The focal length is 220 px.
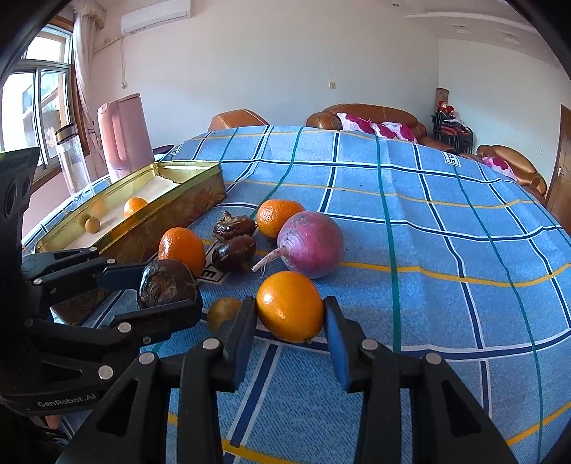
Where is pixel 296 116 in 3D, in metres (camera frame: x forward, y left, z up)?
(2.408, -0.108, 1.619)

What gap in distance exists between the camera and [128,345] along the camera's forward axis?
0.073 meters

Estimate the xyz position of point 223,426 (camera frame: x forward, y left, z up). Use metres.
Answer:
(0.086, 0.036, -0.099)

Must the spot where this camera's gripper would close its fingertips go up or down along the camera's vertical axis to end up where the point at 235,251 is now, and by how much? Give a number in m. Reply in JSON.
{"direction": "up", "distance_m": 0.032}

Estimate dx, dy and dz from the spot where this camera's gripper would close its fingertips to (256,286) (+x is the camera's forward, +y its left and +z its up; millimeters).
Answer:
(40, 26, 5)

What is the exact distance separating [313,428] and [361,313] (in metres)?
0.085

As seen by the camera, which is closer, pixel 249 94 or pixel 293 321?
pixel 293 321

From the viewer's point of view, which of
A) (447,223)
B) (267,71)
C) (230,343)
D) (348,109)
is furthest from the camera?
(348,109)

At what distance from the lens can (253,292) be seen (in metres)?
0.165

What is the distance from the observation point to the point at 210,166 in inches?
11.68

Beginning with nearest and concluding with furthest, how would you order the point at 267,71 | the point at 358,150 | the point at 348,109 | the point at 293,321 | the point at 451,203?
the point at 293,321
the point at 451,203
the point at 358,150
the point at 267,71
the point at 348,109

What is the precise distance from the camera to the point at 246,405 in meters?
0.097

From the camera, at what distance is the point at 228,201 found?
0.290 metres

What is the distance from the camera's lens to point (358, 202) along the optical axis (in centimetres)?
27.2

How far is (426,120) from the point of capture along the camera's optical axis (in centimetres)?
294.1

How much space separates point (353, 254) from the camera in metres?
0.194

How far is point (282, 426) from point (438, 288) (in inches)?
6.19

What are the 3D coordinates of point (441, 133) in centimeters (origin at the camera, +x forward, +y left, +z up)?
(265.0, -257.3, 188.8)

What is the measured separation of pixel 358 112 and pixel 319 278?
292.9cm

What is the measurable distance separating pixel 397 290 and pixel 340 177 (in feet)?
0.761

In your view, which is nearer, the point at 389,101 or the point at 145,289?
the point at 145,289

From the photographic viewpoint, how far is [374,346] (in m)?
0.074

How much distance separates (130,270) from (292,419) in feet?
0.447

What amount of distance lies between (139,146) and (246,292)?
495 millimetres

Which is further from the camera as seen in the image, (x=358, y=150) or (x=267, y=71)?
(x=267, y=71)

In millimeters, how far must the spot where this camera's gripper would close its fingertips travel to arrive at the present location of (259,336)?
31

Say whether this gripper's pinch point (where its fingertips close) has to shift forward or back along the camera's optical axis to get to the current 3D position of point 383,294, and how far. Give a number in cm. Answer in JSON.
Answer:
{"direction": "forward", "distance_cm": 2.6}
